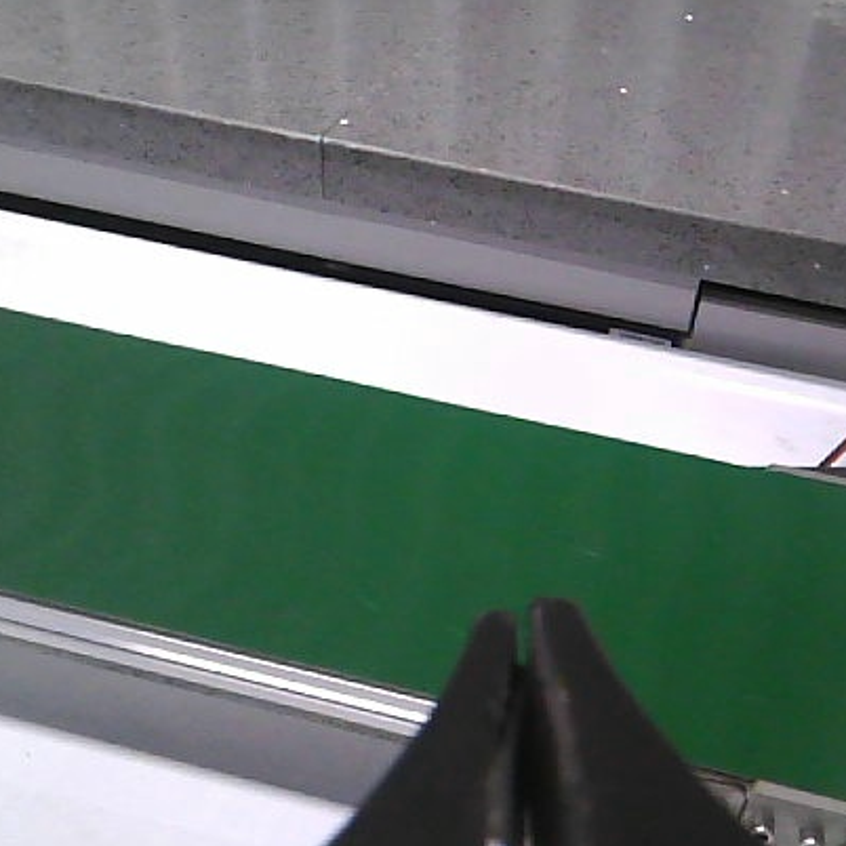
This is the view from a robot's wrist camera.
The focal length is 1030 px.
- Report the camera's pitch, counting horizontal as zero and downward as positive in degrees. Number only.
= 39
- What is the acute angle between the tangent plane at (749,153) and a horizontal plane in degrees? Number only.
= 1
